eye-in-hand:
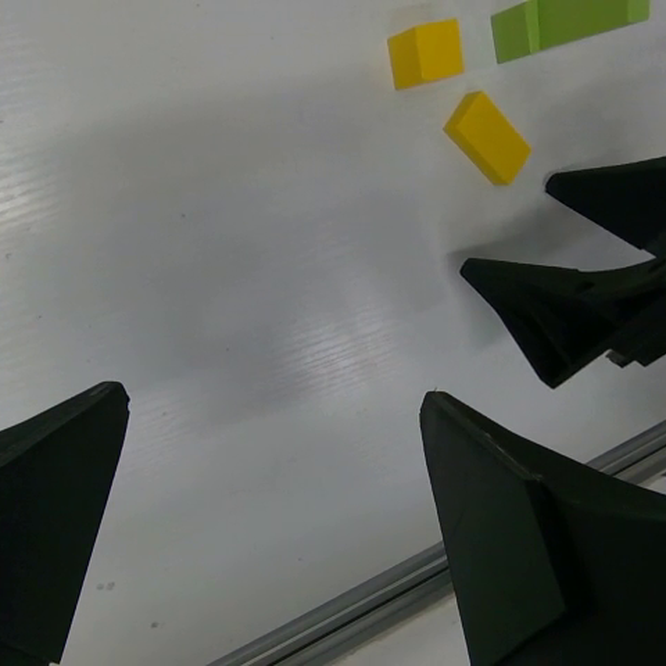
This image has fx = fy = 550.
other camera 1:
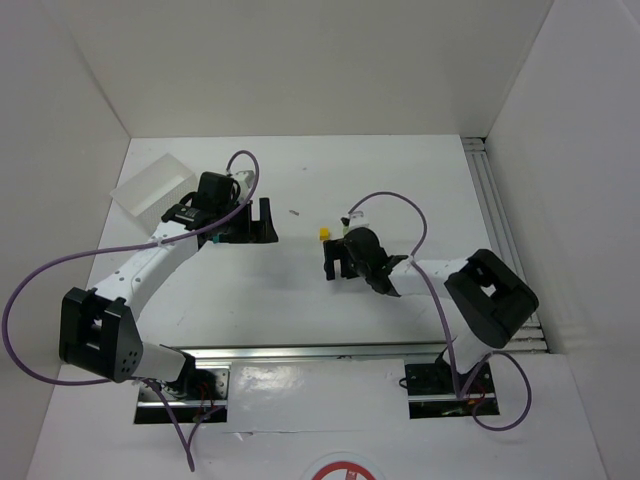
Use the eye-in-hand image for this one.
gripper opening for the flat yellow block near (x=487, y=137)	29 mm.
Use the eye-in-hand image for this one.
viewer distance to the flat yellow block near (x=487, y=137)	301 mm.
